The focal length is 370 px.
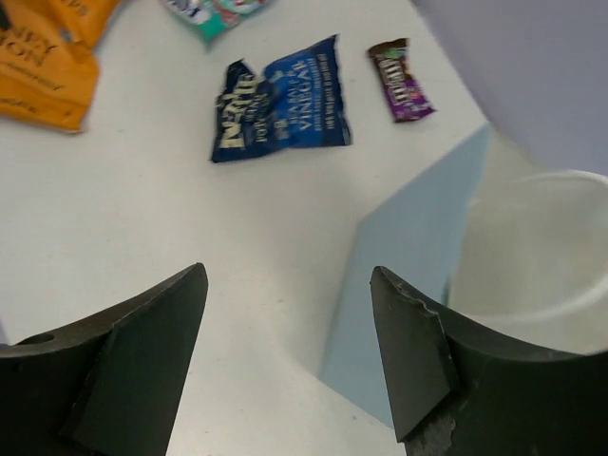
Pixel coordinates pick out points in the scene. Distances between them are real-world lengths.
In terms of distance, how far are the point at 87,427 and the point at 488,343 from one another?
0.264ft

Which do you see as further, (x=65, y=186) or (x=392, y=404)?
(x=65, y=186)

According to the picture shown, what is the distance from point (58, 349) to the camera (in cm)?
6.5

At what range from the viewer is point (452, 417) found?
0.072 meters

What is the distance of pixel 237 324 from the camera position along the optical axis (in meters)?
0.447

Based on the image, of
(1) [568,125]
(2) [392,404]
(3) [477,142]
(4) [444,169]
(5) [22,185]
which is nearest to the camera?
(2) [392,404]

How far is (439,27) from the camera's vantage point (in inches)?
23.43

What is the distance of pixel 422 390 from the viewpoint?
0.292 ft

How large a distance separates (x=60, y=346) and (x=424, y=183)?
30.0 centimetres

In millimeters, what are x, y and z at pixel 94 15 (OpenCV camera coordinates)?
(-267, -277, 468)

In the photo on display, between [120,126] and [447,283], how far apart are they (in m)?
0.445

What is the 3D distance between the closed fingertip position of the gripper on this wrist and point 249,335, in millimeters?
321

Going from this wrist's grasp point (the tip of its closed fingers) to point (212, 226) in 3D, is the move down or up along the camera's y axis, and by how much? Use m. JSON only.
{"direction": "up", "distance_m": 0.025}

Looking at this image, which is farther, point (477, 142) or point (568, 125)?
point (568, 125)

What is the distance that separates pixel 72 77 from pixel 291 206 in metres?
0.325

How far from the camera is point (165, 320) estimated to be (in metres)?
0.106

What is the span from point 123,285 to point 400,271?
320mm

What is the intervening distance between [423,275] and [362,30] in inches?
18.42

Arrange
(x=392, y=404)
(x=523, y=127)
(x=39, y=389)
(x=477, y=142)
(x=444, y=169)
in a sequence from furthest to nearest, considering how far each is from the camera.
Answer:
(x=523, y=127) → (x=444, y=169) → (x=477, y=142) → (x=392, y=404) → (x=39, y=389)

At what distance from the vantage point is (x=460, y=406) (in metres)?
0.068

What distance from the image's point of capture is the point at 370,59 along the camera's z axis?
56.4 centimetres

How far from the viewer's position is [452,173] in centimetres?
27.4

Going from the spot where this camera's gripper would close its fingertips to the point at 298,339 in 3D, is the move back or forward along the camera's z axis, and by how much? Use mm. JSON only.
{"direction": "forward", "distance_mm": 306}

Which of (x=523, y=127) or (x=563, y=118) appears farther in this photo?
(x=523, y=127)

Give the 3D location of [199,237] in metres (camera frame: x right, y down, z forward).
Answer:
(-0.131, 0.004, 0.463)

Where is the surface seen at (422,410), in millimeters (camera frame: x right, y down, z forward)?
(28, 43, 89)

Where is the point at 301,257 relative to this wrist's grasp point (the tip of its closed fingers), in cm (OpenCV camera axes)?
(0.3, 1.5, 33.0)
